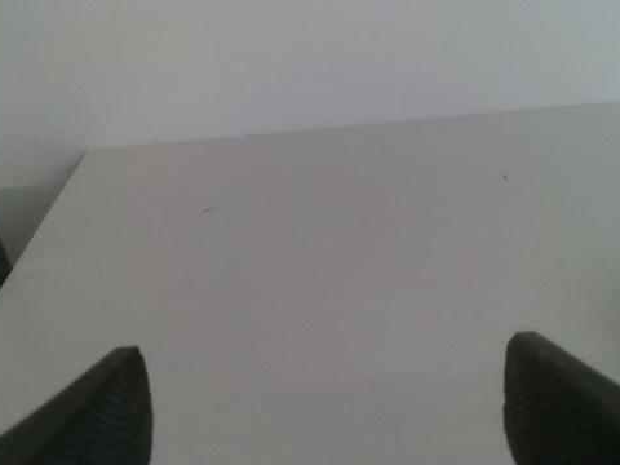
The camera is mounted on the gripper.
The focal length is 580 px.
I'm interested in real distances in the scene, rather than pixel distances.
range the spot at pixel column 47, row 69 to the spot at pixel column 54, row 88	2.0 centimeters
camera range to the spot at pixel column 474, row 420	29.8 centimeters
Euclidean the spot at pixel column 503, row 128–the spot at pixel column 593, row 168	12.0 centimeters
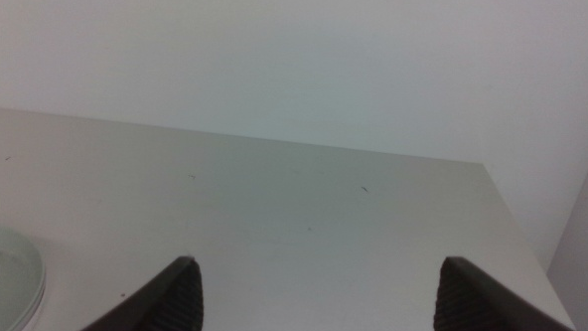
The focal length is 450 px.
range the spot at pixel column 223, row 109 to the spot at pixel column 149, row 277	32.6 centimeters
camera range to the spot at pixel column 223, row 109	65.8 centimeters
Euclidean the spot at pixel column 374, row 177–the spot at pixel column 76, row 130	41.0 centimeters
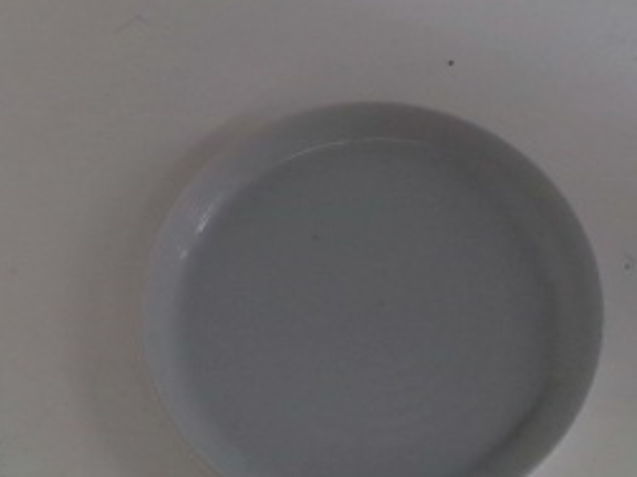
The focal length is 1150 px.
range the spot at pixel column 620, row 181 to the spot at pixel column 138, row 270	22.4 centimeters
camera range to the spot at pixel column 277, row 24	59.8 centimeters
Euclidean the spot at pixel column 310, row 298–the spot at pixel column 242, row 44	16.4 centimeters
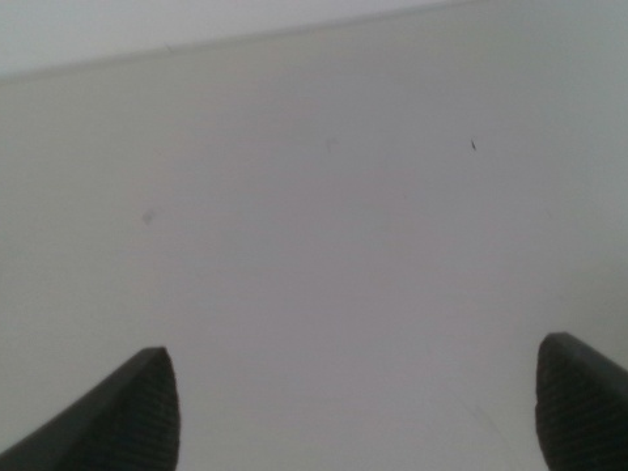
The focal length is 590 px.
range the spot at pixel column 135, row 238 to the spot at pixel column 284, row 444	18.9 centimeters
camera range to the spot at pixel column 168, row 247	44.8 centimeters
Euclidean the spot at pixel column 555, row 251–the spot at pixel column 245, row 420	25.4 centimeters
